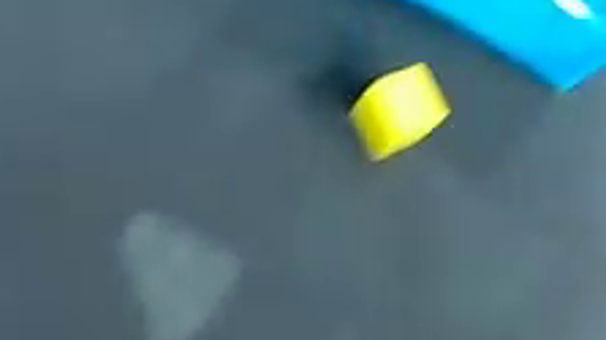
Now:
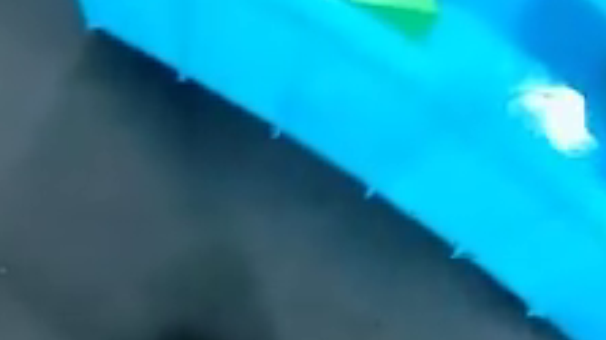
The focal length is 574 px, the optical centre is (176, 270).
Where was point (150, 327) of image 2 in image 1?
[322, 71]
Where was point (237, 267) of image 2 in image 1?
[360, 41]
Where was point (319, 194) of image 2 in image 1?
[393, 5]
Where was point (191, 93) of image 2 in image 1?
out of view
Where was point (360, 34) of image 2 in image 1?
out of view
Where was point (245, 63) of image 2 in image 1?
out of view
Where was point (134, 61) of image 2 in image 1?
out of view
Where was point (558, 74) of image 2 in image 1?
out of view
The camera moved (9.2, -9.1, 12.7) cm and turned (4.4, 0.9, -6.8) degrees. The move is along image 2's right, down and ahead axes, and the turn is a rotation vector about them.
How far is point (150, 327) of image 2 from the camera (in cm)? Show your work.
Same point in image 1: (322, 71)
Lens distortion: too large to triangulate
Estimated depth ≈ 16.7 cm
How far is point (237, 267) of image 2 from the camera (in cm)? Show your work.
Same point in image 1: (360, 41)
Lens distortion: too large to triangulate
Estimated depth ≈ 17.1 cm
